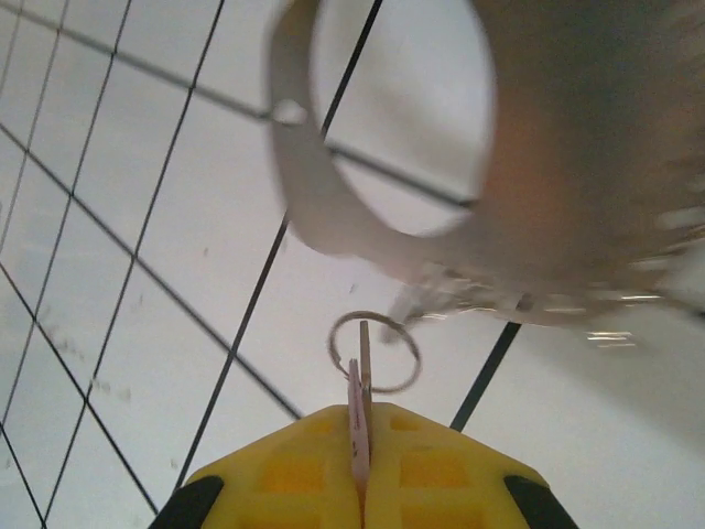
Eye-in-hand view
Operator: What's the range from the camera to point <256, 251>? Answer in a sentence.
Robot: The camera sees point <256, 251> at a depth of 192 millimeters.
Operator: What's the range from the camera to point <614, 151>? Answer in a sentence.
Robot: The camera sees point <614, 151> at a depth of 114 millimeters.
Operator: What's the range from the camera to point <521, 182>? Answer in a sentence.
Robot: The camera sees point <521, 182> at a depth of 128 millimeters.
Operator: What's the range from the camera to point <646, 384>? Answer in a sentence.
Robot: The camera sees point <646, 384> at a depth of 109 millimeters.
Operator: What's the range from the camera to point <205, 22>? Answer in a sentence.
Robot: The camera sees point <205, 22> at a depth of 228 millimeters.
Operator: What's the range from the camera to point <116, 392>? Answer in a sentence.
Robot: The camera sees point <116, 392> at a depth of 250 millimeters.
